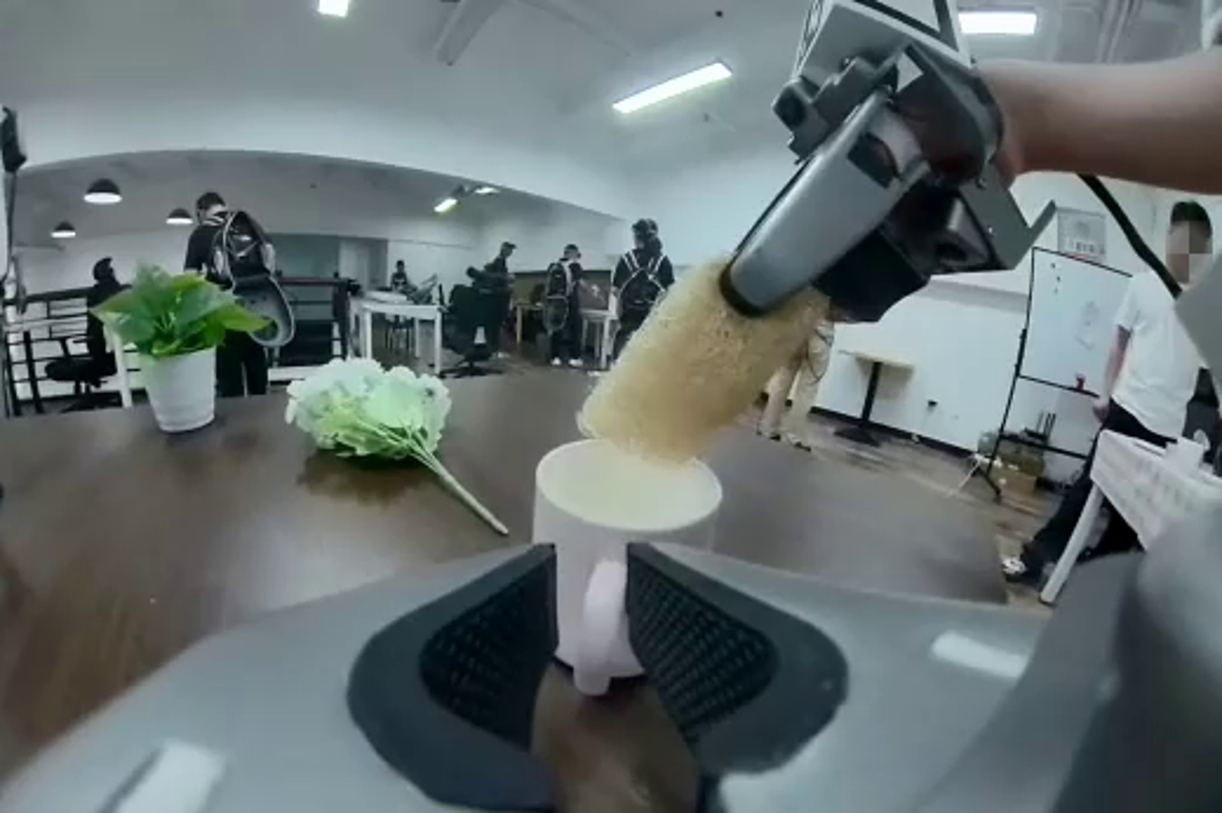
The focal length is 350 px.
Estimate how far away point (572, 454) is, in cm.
16.4
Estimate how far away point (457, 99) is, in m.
2.96
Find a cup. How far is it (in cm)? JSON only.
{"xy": [600, 499], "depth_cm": 14.4}
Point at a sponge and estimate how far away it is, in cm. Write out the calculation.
Location: (701, 360)
Endpoints: (649, 318), (751, 404)
Size in pixels = √((751 - 649)² + (404 - 318)²) = 133 px
True size ≈ 5.5 cm
Distance from the camera = focal length × true size / size in pixels = 350 × 5.5 / 133 = 14.5 cm
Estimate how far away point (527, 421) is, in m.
0.47
